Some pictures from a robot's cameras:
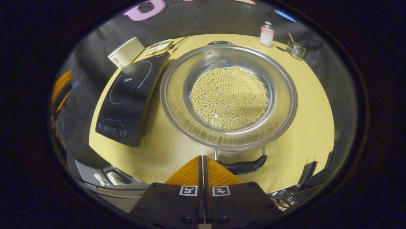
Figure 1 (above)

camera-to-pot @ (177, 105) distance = 20.8 centimeters.
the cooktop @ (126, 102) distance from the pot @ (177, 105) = 15.7 centimeters.
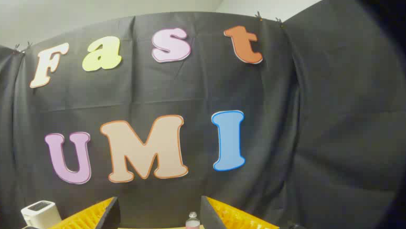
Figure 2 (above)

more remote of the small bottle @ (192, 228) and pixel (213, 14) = Pixel (213, 14).
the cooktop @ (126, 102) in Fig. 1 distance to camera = 21.8 centimeters.
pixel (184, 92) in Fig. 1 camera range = 24.1 centimeters.
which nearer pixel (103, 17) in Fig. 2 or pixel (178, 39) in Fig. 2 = Pixel (178, 39) in Fig. 2.
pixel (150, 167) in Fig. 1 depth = 20.6 centimeters.
